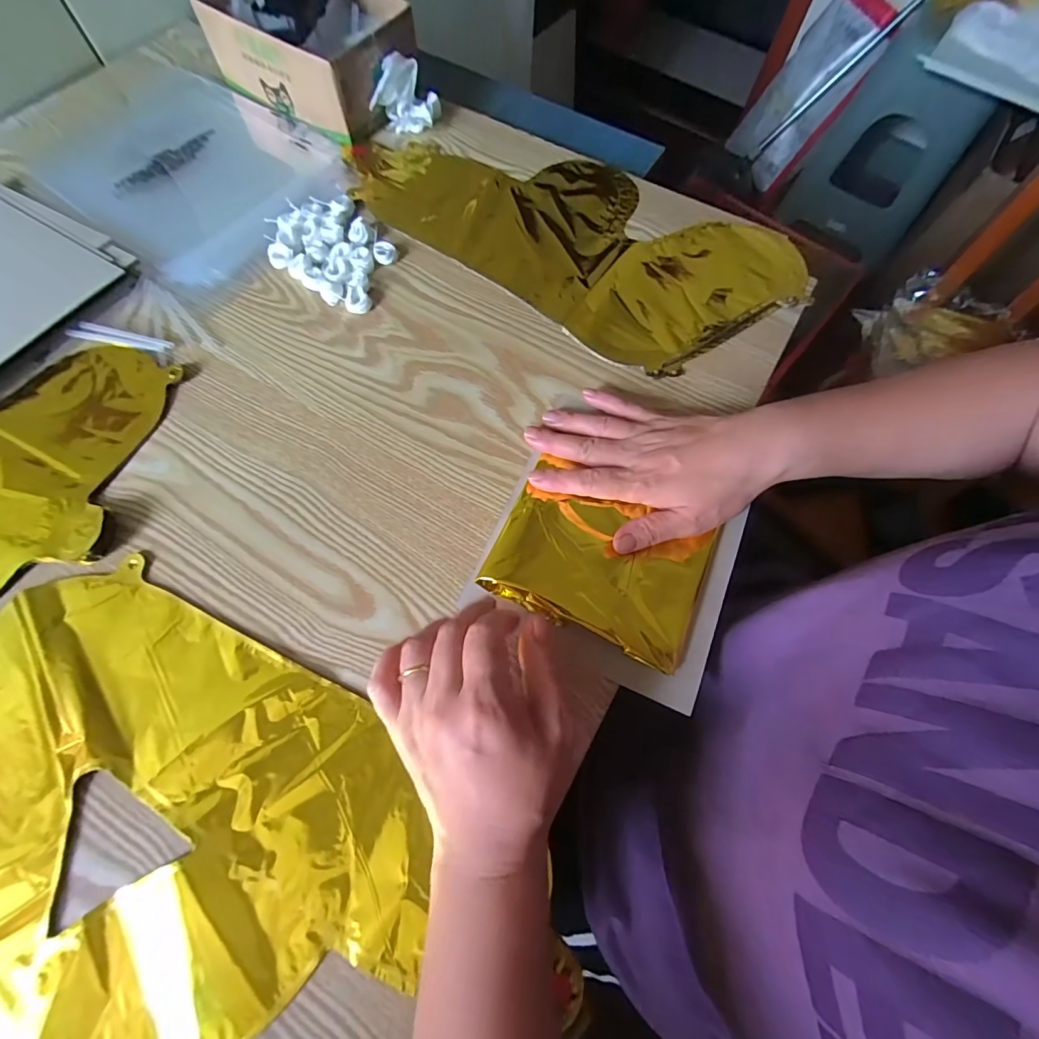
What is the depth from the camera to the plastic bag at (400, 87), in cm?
47.1
